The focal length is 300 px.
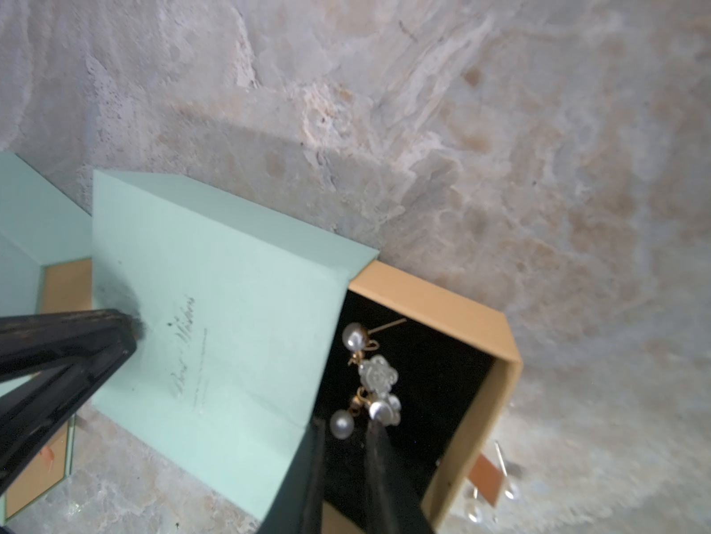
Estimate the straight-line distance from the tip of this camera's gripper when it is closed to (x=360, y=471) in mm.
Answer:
16

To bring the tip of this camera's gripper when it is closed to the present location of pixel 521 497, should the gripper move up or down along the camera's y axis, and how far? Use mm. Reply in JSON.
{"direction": "down", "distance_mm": 29}

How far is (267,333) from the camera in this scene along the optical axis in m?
0.088

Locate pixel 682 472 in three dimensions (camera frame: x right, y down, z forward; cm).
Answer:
(10.1, 5.9, 9.5)

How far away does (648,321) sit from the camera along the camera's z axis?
9.0 centimetres

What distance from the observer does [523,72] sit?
3.42 inches

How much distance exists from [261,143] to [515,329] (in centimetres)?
11.1

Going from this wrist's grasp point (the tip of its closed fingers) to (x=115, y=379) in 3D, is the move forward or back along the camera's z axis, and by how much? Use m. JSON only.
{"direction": "forward", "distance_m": 0.020}

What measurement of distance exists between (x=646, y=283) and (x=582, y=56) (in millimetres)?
62

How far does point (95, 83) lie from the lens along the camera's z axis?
13.3 cm

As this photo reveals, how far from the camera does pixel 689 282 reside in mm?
85

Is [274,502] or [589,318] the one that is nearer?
[274,502]

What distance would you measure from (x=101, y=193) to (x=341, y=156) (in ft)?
0.263

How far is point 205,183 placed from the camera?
0.126m

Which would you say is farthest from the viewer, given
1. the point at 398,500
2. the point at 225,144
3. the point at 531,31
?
the point at 225,144

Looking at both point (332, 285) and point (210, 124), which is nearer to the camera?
point (332, 285)

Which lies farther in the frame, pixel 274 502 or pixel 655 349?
pixel 655 349

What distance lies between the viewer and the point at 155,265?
0.096m

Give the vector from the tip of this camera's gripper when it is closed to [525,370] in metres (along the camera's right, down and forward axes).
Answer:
(0.059, -0.018, 0.007)

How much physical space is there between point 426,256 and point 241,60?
0.314 feet

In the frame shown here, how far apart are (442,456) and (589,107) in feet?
0.338

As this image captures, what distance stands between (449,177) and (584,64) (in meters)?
0.043

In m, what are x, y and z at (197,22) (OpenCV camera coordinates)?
(-0.060, -0.087, 0.112)

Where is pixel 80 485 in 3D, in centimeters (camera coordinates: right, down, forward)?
(-19.7, 14.6, 20.9)

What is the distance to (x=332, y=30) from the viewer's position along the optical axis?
0.325ft

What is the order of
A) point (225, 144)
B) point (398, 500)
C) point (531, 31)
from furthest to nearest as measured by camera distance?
point (225, 144), point (531, 31), point (398, 500)

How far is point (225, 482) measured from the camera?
0.106 meters
